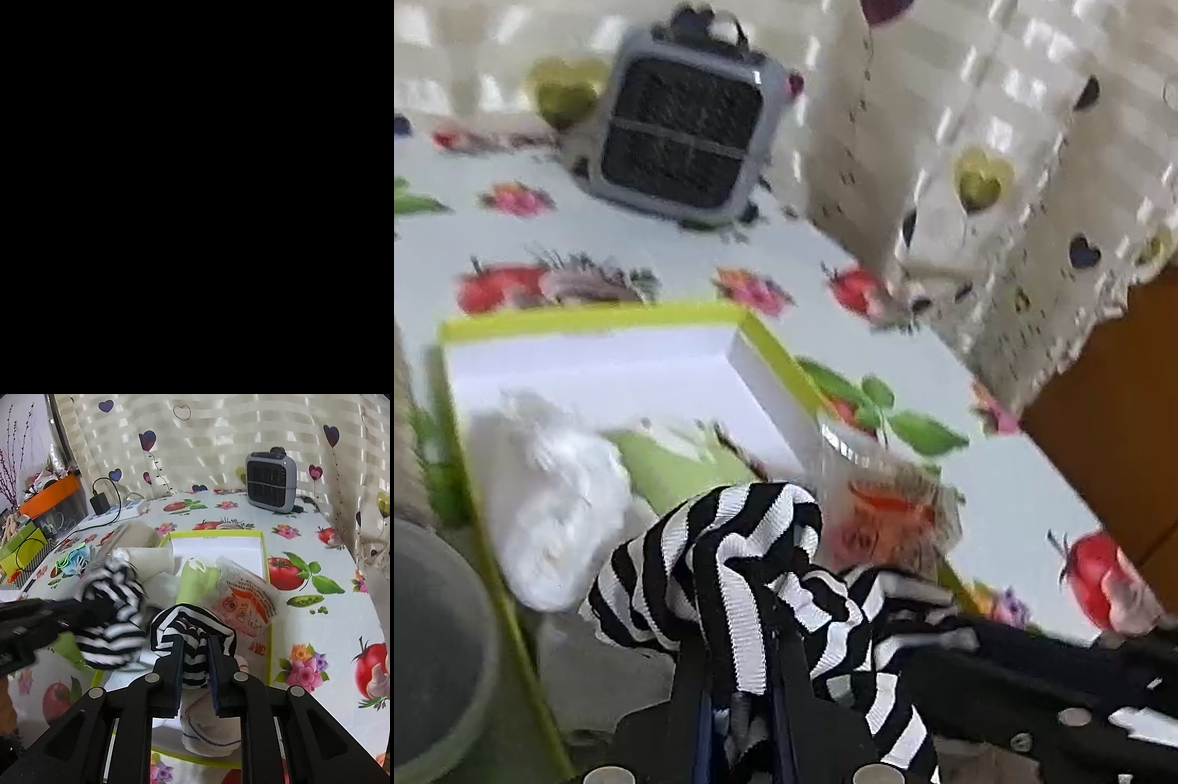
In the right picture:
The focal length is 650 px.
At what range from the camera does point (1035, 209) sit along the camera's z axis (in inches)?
34.23

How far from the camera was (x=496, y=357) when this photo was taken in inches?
10.10

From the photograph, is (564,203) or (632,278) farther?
(564,203)

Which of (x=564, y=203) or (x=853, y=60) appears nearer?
(x=564, y=203)

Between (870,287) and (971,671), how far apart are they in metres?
0.355

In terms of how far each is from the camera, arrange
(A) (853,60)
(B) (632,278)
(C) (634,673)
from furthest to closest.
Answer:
(A) (853,60), (B) (632,278), (C) (634,673)

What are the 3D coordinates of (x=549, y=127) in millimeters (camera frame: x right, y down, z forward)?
(-196, -234, 505)

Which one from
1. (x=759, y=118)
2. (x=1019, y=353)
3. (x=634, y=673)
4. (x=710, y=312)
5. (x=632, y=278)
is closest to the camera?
(x=634, y=673)

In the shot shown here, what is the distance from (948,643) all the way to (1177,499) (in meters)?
0.905

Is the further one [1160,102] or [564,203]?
[1160,102]

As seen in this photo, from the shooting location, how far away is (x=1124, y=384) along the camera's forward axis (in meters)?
0.921

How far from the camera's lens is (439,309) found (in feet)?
0.963

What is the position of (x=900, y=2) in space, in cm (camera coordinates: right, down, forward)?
(10.5, -34.7, 49.9)

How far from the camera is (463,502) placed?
20.7 cm

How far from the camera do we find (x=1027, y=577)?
0.972 feet

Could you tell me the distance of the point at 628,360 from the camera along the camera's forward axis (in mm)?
299

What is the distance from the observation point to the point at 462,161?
436mm

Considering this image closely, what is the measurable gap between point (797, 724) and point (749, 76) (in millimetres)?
398

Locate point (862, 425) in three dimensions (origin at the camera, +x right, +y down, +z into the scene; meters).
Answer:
(0.040, 0.017, 0.341)

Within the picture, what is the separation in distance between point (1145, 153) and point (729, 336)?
69.0 centimetres

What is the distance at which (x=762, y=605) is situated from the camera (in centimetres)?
10.3

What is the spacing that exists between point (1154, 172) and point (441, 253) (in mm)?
798

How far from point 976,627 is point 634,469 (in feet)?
0.389
